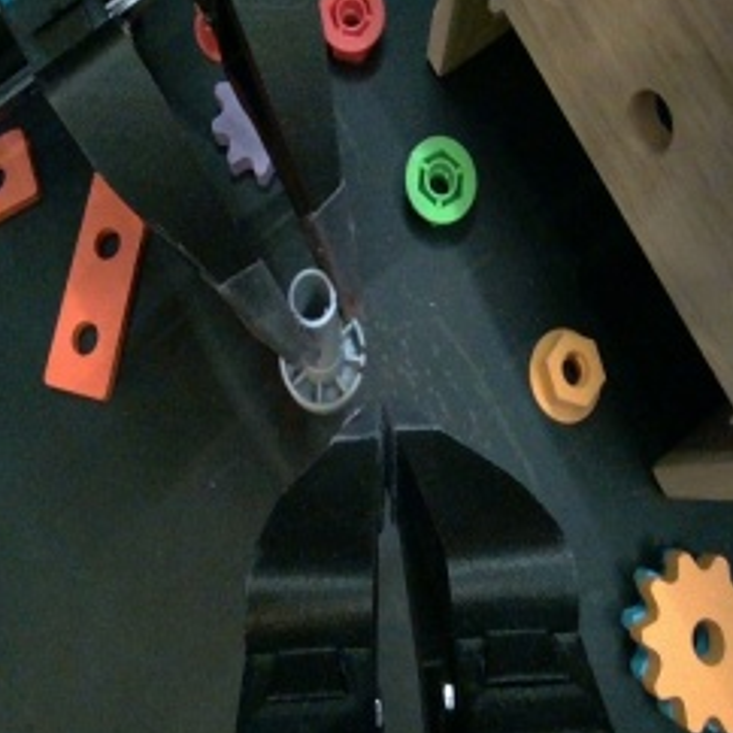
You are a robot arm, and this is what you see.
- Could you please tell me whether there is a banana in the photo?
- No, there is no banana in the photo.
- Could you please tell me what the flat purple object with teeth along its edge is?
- It looks like a purple toy gear.
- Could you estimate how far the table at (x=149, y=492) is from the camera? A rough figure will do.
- 206mm from the camera.
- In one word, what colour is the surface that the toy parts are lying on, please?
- Black
